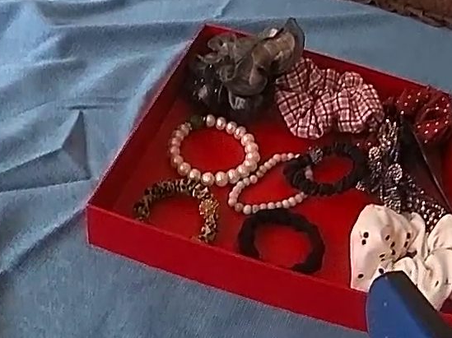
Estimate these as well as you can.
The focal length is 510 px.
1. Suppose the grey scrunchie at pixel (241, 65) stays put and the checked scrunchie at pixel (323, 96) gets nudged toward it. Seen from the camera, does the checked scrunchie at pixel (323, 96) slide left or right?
Left.
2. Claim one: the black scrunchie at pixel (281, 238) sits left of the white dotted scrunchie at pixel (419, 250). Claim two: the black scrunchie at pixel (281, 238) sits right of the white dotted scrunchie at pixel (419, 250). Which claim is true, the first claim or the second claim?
The first claim.
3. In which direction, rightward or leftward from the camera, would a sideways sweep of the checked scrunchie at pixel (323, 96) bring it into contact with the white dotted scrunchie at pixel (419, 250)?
Rightward.
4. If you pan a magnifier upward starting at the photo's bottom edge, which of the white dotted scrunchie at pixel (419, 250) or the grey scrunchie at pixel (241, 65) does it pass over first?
The white dotted scrunchie.
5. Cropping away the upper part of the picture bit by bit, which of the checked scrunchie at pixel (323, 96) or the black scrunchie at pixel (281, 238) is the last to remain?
The black scrunchie.
